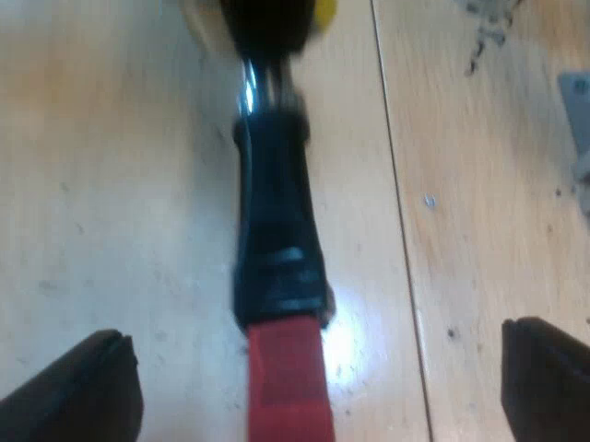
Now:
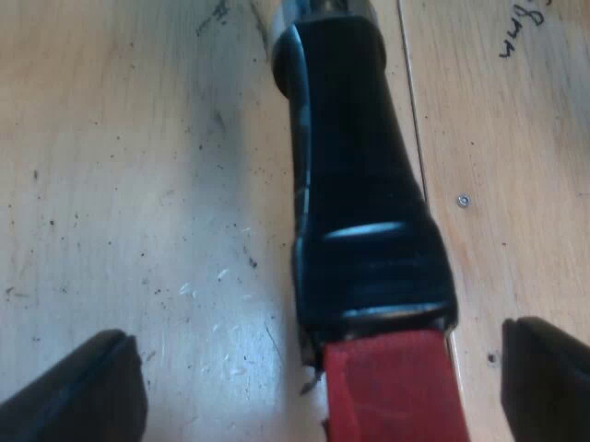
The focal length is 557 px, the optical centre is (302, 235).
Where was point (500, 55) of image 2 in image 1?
[465, 72]
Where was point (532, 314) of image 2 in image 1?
[488, 297]
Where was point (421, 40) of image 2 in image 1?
[395, 60]
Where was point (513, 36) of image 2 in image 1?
[477, 55]
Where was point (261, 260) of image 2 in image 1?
hidden
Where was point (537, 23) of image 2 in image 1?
[499, 42]
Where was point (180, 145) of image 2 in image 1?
[185, 158]
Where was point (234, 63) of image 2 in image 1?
[231, 86]
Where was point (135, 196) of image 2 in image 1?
[149, 203]
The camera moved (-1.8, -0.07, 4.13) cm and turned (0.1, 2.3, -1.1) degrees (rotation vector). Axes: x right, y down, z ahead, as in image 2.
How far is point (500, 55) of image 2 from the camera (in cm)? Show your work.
Same point in image 1: (465, 72)
Lens distortion: small
Corrected for the turn = (465, 72) rotated by (-0.1, -2.3, 1.1) degrees = (444, 78)
Disparity in x = 444 - 500 = -56 px
Pixels from centre = 444 - 302 = 142 px
Depth = (focal length × move right - pixels from centre × move ahead) / disparity = (557 × (-1.8) - 142 × 4.13) / (-56) = (-1002.6 - 586.46) / (-56) = -1589.06 / (-56) = 28.4 cm
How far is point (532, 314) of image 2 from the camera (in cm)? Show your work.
Same point in image 1: (488, 297)
Lens distortion: small
Corrected for the turn = (488, 297) rotated by (-0.1, -2.3, 1.1) degrees = (462, 301)
Disparity in x = 462 - 532 = -70 px
Pixels from centre = 462 - 302 = 160 px
Depth = (focal length × move right - pixels from centre × move ahead) / disparity = (557 × (-1.8) - 160 × 4.13) / (-70) = (-1002.6 - 660.8) / (-70) = -1663.4 / (-70) = 23.8 cm
